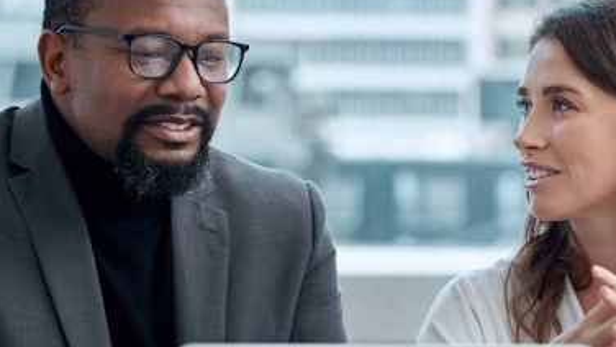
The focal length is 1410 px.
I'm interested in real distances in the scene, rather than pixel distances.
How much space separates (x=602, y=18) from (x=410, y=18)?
803mm

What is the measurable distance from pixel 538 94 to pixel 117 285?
2.49 ft

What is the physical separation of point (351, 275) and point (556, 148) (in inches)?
35.9

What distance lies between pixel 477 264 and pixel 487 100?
1.19 ft

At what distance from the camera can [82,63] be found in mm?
2263

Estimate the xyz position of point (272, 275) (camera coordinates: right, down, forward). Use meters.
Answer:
(-0.06, 0.17, 2.31)

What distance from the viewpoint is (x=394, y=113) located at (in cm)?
309

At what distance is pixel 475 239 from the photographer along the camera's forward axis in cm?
310

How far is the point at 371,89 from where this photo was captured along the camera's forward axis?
3.09m

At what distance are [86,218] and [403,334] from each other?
1043mm

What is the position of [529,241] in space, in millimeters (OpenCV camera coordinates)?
(385, 118, 2436)

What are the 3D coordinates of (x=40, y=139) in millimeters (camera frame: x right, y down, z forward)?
(-420, -52, 2247)

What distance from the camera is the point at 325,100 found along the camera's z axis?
3.09m

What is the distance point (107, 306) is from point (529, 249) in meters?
0.72

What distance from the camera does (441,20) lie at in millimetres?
3092

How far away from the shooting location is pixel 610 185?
2.29 m

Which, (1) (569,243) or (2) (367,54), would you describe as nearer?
(1) (569,243)

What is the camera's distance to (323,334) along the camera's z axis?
2.34 metres

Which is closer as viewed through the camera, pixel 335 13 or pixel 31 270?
pixel 31 270

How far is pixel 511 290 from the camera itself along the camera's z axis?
7.73ft
